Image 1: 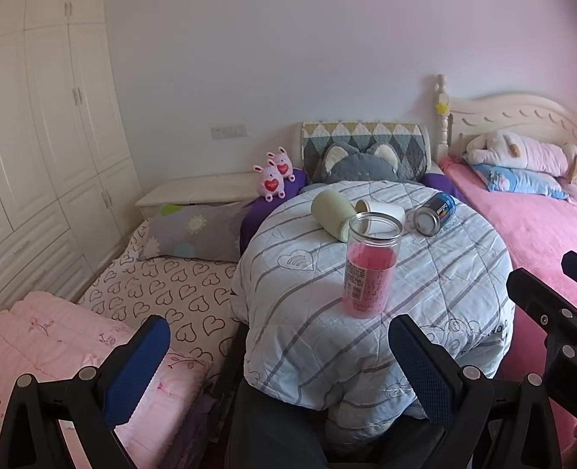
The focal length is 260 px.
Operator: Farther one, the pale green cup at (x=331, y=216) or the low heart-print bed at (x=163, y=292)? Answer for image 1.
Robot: The low heart-print bed.
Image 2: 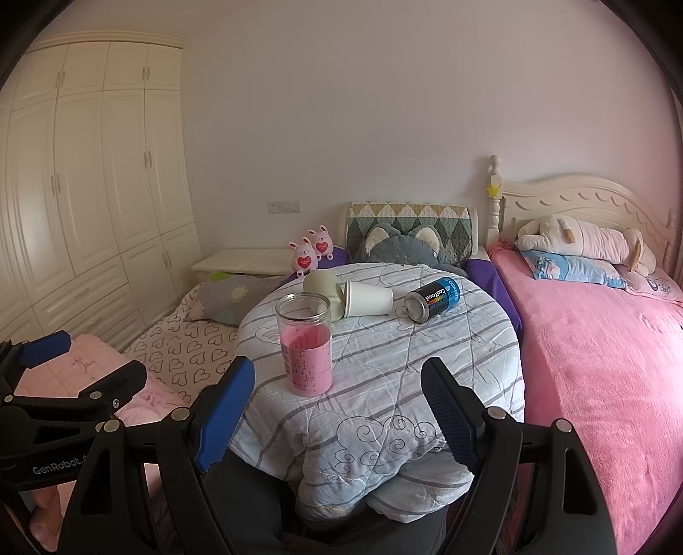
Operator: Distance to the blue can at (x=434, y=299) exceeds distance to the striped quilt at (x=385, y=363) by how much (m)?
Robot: Roughly 0.07 m.
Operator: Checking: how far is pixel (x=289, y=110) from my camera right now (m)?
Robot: Roughly 1.38 m.
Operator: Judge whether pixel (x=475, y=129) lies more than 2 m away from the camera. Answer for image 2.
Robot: No.
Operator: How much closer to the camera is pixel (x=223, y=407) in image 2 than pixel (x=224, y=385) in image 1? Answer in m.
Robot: 0.69 m.
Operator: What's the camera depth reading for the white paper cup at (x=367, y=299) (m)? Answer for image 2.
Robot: Roughly 0.50 m.
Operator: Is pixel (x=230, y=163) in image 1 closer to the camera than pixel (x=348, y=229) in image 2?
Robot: No.
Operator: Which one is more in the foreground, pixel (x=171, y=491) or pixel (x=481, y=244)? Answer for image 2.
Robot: Pixel (x=171, y=491).
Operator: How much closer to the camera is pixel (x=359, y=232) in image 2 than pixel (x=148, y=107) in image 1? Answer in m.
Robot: 0.24 m.
